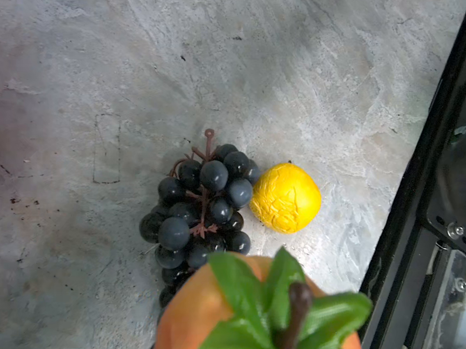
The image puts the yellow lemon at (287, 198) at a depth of 8 inches.
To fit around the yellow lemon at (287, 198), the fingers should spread 2 inches.
